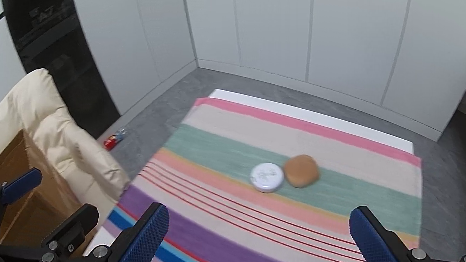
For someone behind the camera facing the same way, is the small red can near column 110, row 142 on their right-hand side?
No.
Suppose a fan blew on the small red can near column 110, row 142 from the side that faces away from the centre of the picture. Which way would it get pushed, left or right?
Right.
